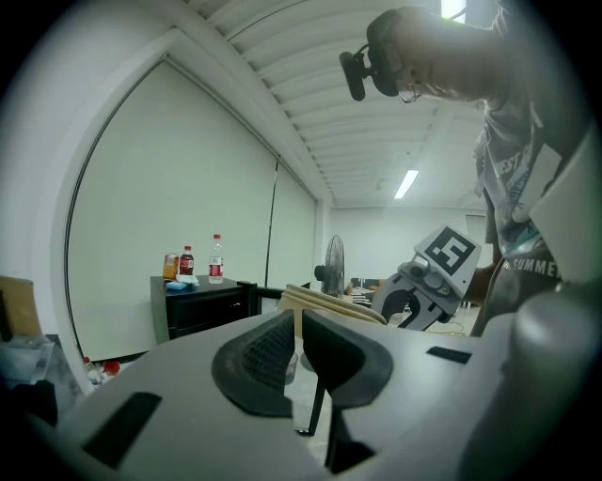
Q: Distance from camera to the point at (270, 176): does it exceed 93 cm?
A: yes
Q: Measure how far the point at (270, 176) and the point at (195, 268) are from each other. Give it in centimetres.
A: 142.1 cm
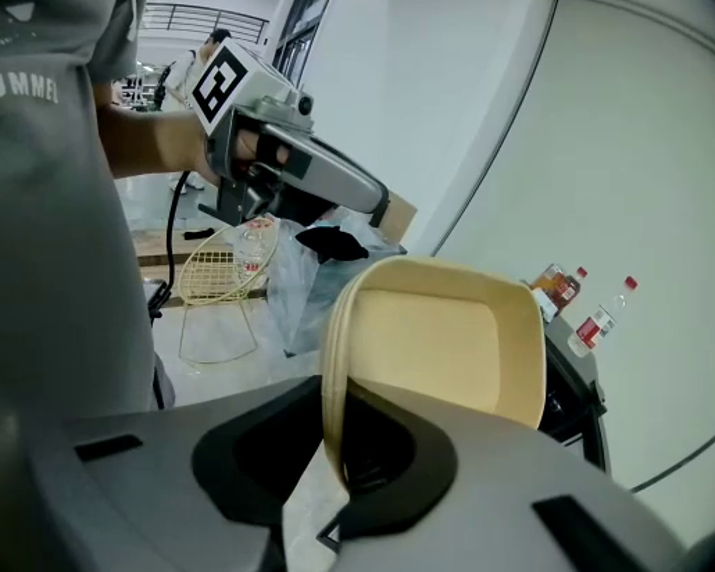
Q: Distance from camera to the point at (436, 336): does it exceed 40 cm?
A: no
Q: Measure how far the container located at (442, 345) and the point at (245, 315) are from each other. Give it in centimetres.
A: 147.7 cm
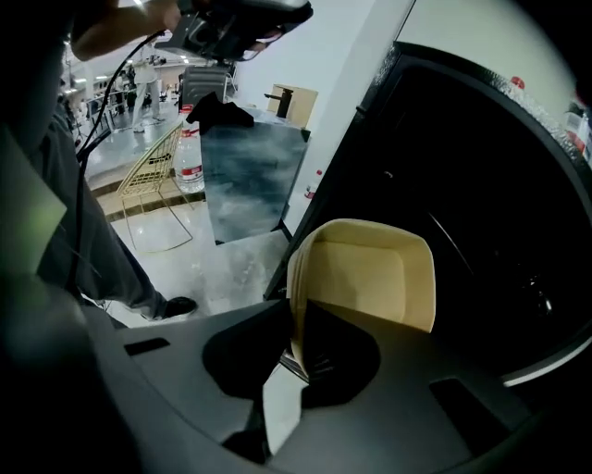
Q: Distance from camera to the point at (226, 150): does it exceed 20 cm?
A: yes
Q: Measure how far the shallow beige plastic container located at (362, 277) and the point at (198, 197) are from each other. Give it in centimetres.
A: 145.7 cm
